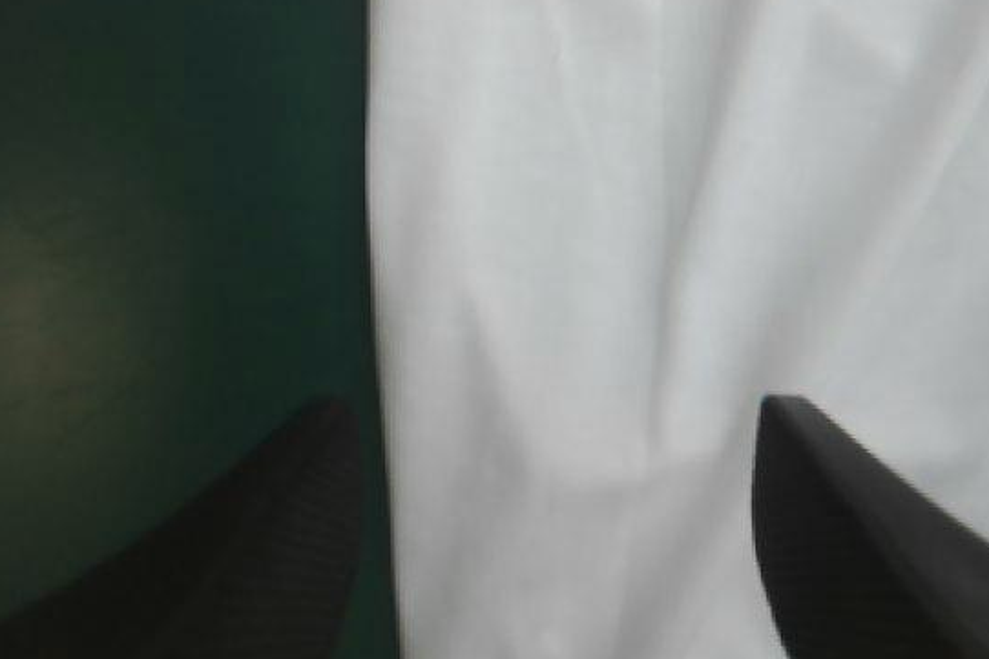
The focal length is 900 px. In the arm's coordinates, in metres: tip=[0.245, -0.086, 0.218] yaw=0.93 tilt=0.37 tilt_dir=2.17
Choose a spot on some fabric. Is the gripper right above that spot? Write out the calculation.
Fabric: at (749, 114)
Going straight down, the gripper lands at: (503, 336)
Gap right in the image ≈ 0.074 m
Gap up in the image ≈ 0.061 m
Image right, in the arm's axes = (cos(yaw), sin(yaw)) = (cos(0.93), sin(0.93)) = (0.598, 0.802)
Image up, in the arm's axes = (-sin(yaw), cos(yaw)) = (-0.802, 0.598)
Move = gap right × image right + gap up × image up = 0.074 × (0.598, 0.802) + 0.061 × (-0.802, 0.598) = (-0.005, 0.096) m
Target = tip + move = (0.245, -0.086) + (-0.005, 0.096) = (0.240, 0.010) m
Length of the move = √((-0.005)² + 0.096²) = 0.096 m
Lined up (within 0.02 m)? 0.096 ≥ 0.02, so no
